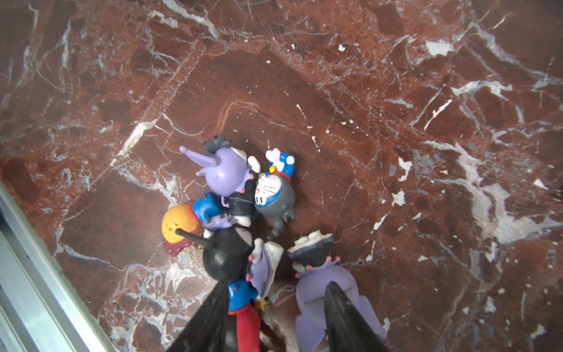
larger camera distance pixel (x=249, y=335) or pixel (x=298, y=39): pixel (x=298, y=39)
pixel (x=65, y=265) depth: 164 millimetres
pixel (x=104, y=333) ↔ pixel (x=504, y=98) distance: 350 millimetres
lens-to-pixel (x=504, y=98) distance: 152 millimetres
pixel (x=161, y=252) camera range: 157 millimetres
